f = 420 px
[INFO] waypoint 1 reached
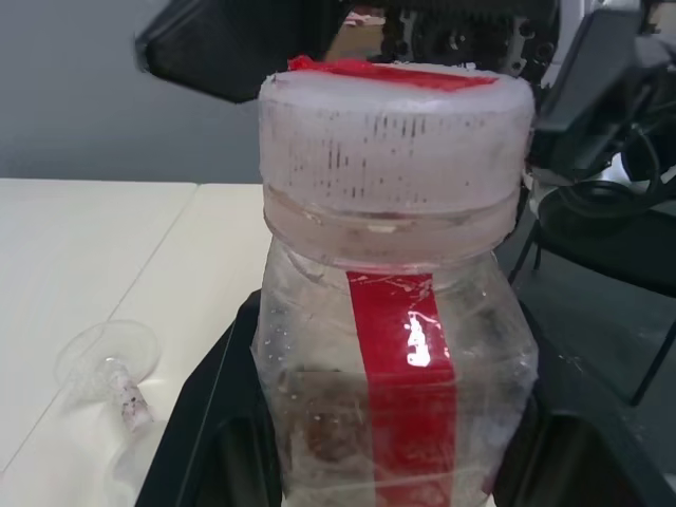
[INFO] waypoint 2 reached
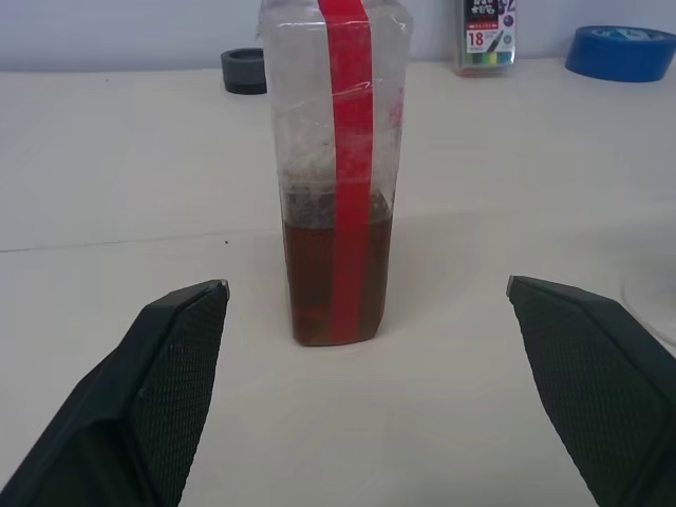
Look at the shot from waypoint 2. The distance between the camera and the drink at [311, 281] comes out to 16.6 centimetres.
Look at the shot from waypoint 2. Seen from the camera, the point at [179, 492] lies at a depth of 7.0 centimetres.
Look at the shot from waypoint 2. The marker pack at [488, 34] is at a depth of 49.7 centimetres.
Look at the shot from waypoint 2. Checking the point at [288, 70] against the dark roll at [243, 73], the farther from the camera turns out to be the dark roll at [243, 73].
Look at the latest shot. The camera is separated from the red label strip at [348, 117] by 13.6 centimetres.
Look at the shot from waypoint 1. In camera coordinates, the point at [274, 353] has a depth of 6.1 centimetres.
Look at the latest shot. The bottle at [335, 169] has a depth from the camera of 14.5 centimetres.
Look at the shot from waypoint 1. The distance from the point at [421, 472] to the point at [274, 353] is 2.9 centimetres.
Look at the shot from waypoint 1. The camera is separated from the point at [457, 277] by 6.1 centimetres.
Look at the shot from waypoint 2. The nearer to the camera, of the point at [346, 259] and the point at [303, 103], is the point at [303, 103].
